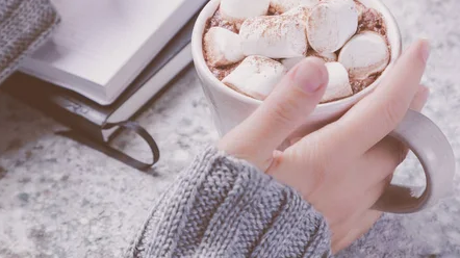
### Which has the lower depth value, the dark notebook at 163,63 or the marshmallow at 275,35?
marshmallow

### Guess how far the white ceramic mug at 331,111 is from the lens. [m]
0.450

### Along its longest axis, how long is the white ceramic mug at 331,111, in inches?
5.0

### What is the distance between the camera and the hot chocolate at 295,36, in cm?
45.9

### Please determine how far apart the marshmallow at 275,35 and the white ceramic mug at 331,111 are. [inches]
1.6

